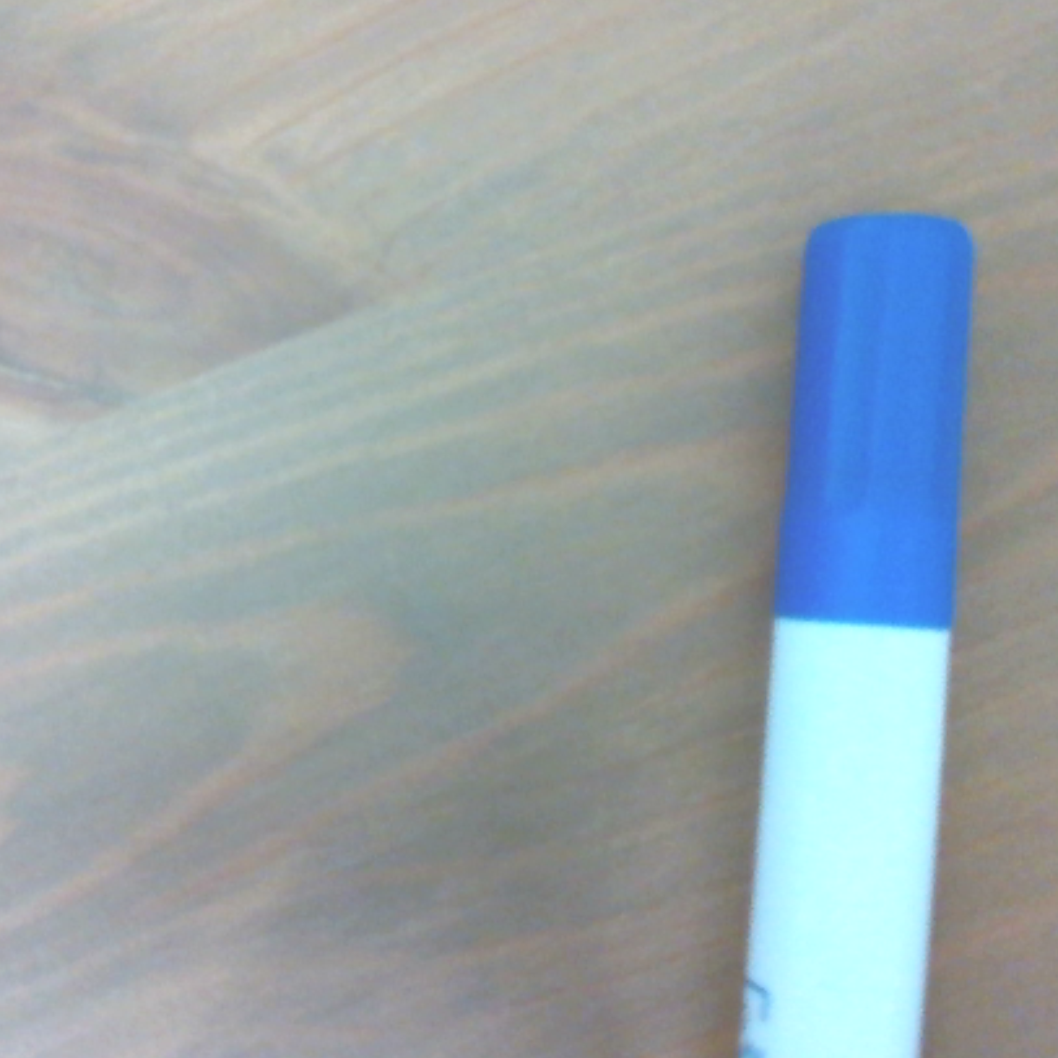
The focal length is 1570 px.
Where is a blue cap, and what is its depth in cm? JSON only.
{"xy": [869, 521], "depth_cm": 13.3}
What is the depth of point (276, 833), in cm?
14.8
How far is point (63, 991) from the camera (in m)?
0.148
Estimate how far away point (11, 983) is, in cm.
14.8
